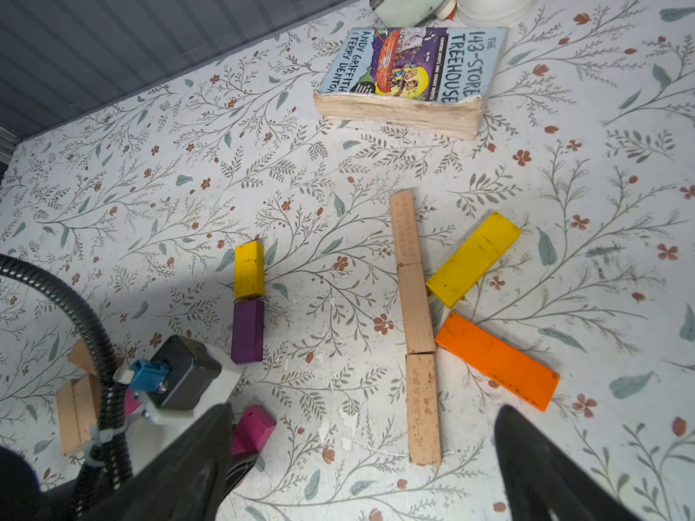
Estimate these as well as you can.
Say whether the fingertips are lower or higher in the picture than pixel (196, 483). The fingertips are higher in the picture.
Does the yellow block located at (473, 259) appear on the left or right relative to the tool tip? Confirmed: right.
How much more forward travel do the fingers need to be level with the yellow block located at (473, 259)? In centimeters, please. Looks like 17.2 centimeters.
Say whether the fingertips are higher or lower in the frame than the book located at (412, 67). In the frame, the fingertips appear lower than the book located at (412, 67).
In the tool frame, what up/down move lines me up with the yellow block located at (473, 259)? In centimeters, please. The TCP, moving up or down in the gripper's own frame to center on the yellow block located at (473, 259), needs to go 3.3 centimeters down.
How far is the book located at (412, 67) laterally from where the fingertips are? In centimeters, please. Roughly 5.1 centimeters to the right for the book located at (412, 67).
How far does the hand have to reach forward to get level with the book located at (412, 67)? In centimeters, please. Still 32.8 centimeters.
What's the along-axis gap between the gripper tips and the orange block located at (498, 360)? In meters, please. It's 0.113 meters.
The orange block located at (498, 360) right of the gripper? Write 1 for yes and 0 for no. 1
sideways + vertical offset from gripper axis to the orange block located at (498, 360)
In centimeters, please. The alignment correction needed for the orange block located at (498, 360) in the gripper's frame is 10.6 centimeters to the right and 8.7 centimeters down.
